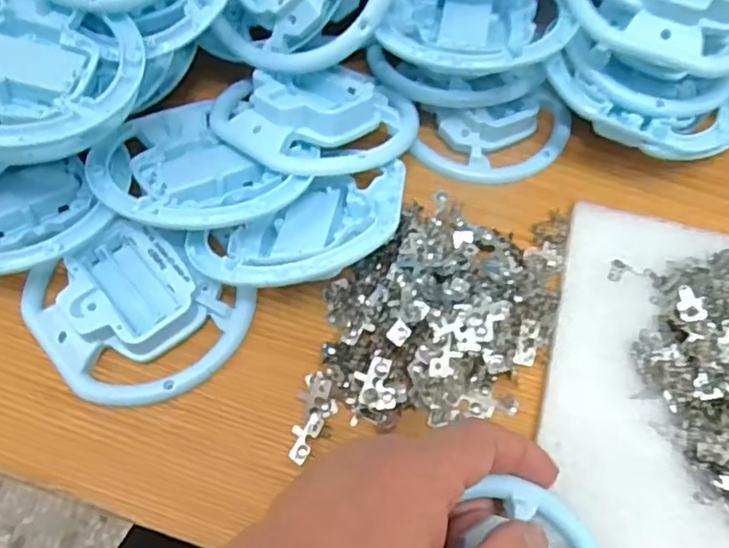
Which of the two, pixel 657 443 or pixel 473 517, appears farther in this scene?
pixel 657 443

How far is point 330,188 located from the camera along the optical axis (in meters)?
0.310

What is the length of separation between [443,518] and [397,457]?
2.3 cm

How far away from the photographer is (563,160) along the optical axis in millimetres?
356

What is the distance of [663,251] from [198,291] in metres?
0.228

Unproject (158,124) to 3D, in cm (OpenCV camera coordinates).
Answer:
(-10.6, -7.7, 33.1)

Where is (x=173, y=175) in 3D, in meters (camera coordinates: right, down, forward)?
(-0.091, -0.047, 0.305)

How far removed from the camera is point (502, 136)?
13.78 inches

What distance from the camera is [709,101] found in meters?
0.333

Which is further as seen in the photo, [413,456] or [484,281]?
[484,281]

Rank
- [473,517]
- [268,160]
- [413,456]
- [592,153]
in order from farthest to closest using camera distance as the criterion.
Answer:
[592,153] > [268,160] > [473,517] > [413,456]

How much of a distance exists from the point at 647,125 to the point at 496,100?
0.077 metres

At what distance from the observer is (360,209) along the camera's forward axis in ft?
0.982

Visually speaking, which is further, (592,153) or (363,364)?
(592,153)

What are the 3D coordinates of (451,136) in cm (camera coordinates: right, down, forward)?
(4.7, -7.4, 34.7)

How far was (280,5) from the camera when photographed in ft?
0.980

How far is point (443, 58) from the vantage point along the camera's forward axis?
29.6 cm

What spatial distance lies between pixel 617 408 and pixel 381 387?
10.5 cm

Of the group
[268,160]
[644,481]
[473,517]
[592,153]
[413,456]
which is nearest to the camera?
[413,456]

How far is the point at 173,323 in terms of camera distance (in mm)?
285

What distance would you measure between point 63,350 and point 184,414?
61 mm

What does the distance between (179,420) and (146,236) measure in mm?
85

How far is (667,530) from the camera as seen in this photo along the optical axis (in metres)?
0.263
